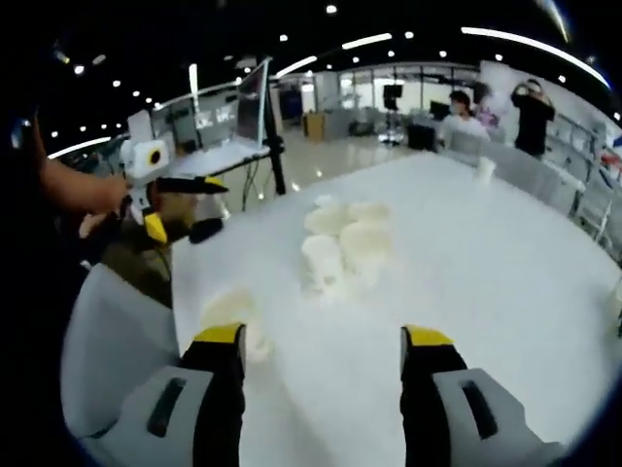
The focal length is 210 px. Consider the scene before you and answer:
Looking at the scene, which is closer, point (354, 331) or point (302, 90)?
point (354, 331)

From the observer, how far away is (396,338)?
235 millimetres

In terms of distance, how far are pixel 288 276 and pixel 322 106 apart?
17.861 ft

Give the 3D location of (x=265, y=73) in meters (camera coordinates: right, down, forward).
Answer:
(-0.134, -0.394, 0.370)

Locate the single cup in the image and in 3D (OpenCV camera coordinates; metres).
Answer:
(231, 313), at (-0.097, 0.084, 0.197)

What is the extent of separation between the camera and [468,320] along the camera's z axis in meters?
0.229

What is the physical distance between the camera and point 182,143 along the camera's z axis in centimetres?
454.9

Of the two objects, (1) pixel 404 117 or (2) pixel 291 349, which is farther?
(1) pixel 404 117

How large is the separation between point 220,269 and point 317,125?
5.135m

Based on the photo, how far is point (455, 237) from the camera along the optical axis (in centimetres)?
38.0

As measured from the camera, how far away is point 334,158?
363.8 centimetres

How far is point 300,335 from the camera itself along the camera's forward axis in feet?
0.833

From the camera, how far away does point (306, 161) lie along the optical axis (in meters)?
3.671

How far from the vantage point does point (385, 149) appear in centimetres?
395.1

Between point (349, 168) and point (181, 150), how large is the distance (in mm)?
5014

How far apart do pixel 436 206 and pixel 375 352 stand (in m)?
0.426

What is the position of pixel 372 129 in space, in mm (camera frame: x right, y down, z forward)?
(1335, -2753, 4713)

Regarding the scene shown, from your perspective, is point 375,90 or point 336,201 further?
point 375,90
